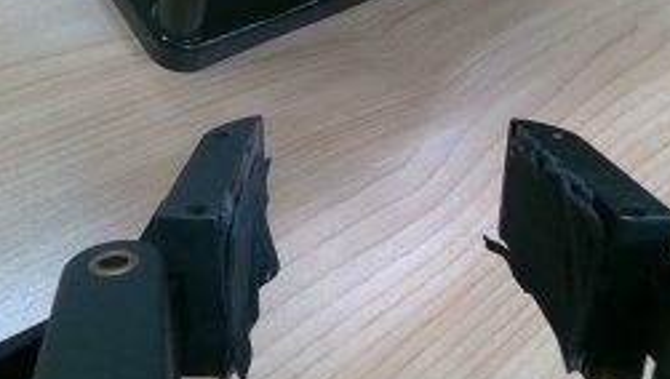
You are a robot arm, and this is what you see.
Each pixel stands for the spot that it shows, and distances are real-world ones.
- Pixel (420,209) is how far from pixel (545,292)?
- About 11 centimeters.
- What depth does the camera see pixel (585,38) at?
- About 27 centimeters.
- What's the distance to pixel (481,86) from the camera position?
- About 24 centimeters.
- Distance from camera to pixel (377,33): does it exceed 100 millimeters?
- Yes.
